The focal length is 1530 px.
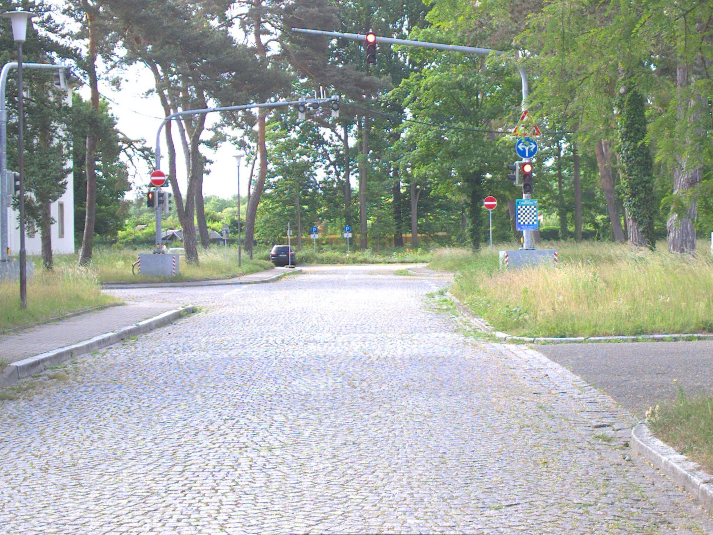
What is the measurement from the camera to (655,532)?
825cm

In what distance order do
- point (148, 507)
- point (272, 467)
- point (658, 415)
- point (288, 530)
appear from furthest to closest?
point (658, 415) > point (272, 467) > point (148, 507) > point (288, 530)

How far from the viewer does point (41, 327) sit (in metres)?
25.4

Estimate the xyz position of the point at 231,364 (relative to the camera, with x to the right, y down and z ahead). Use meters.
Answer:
(-1.50, 1.16, 18.48)

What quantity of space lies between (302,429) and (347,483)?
2.64 meters

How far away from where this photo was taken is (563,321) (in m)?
23.3

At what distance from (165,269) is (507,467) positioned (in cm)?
4900

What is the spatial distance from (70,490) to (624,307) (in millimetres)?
15223

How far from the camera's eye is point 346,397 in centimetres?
1453

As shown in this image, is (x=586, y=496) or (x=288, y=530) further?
(x=586, y=496)

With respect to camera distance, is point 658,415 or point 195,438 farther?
point 658,415

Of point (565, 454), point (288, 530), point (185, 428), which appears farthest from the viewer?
point (185, 428)

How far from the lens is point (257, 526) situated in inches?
321

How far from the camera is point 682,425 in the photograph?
11418mm

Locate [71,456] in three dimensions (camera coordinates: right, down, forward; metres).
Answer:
(-2.06, 1.36, 11.06)

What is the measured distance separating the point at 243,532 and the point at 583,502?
7.16ft

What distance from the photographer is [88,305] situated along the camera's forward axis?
30.7 metres

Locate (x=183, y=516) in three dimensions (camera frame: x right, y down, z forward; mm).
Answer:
(-954, 1363, 8448)

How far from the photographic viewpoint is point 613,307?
2492 centimetres

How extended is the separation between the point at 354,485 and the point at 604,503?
60.6 inches

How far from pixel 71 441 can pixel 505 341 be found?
1238cm

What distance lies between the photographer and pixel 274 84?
63.7 metres

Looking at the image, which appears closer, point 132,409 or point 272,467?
point 272,467
